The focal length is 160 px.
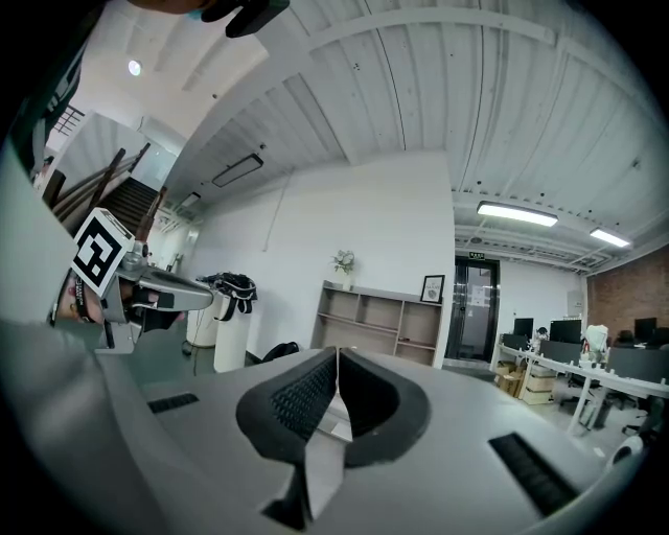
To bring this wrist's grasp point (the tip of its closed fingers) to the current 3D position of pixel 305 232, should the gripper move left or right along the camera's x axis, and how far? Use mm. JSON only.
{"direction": "left", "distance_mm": 349}

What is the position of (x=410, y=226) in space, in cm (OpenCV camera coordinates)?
(64.5, -37.3, 128.7)

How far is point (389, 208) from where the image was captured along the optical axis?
4.643 feet

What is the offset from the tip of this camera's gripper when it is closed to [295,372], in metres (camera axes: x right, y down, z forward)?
(-0.014, -0.001, -0.037)

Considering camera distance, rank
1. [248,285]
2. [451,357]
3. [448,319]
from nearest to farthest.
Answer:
[448,319], [248,285], [451,357]

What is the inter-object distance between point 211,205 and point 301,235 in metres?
3.858

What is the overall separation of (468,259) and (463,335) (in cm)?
159.9

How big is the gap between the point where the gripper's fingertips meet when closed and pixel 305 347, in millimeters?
1505

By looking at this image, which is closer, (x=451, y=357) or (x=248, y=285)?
(x=248, y=285)

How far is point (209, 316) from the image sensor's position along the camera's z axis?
58.02 inches

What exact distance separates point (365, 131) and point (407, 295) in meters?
1.832

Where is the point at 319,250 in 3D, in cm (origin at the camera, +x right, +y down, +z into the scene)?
(-17.9, -19.2, 162.1)

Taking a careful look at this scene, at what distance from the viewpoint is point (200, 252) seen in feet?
10.354

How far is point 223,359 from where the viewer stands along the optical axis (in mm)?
1263

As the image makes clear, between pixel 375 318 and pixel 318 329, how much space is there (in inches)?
19.94

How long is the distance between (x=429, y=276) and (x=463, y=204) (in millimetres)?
1792

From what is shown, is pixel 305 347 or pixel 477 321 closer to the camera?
pixel 305 347

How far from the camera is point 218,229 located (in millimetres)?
2938

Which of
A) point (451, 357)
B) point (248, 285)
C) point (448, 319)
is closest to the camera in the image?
point (448, 319)

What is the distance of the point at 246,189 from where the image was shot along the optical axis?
2884 millimetres

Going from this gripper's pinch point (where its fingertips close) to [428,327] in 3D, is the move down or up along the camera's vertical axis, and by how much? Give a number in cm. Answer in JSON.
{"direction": "down", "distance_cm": 36.3}

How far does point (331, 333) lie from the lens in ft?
4.282

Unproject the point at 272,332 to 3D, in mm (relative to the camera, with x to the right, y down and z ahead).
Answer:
(-724, 722, 1638)

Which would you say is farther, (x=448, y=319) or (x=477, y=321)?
(x=477, y=321)

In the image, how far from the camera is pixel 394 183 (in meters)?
1.472

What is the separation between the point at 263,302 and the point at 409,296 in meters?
1.602

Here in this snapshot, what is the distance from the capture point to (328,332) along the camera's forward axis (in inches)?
51.99
